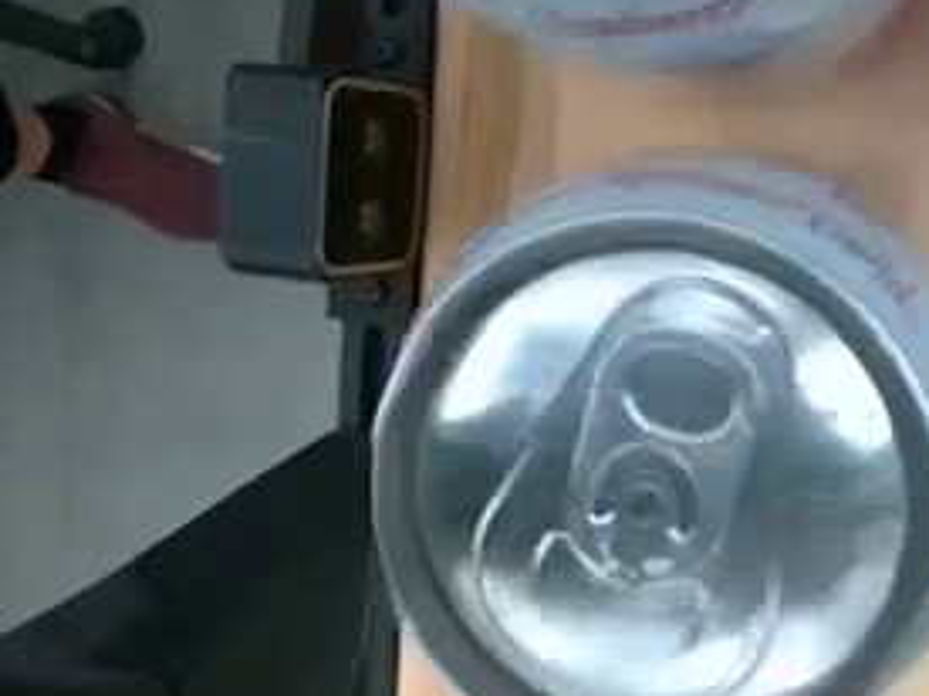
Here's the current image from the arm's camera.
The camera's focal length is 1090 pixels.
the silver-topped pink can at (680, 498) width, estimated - 0.059 metres
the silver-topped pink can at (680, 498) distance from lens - 0.095 metres
